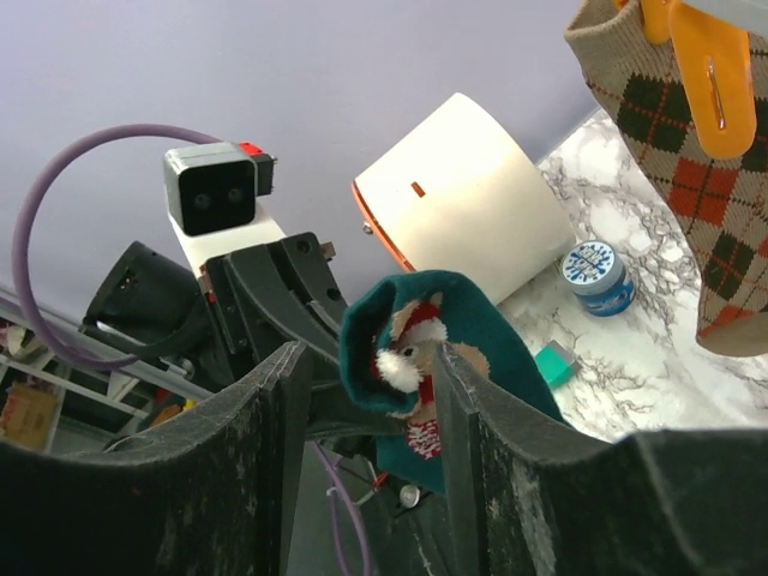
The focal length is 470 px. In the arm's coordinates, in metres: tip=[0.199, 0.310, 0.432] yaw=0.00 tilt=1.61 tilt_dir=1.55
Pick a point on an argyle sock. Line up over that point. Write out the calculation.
Argyle sock: at (715, 197)
Where the gripper would land: (407, 381)
Offset right in the picture: about 0.127 m
Offset up in the picture: about 0.105 m
Picture right, in the arm's axes = (cos(yaw), sin(yaw)) = (cos(0.00), sin(0.00)) = (1.000, 0.000)
Picture up, in the arm's axes = (-sin(yaw), cos(yaw)) = (0.000, 1.000)
Move = offset right * picture right + offset up * picture up = 0.127 * (1.000, 0.000) + 0.105 * (0.000, 1.000) = (0.127, 0.105) m
Target = tip + move = (0.199, 0.310) + (0.127, 0.105) = (0.326, 0.415) m
Length of the move = sqrt(0.127^2 + 0.105^2) = 0.165 m
Lined up before moving (within 0.02 m)? 0.165 >= 0.02, so no
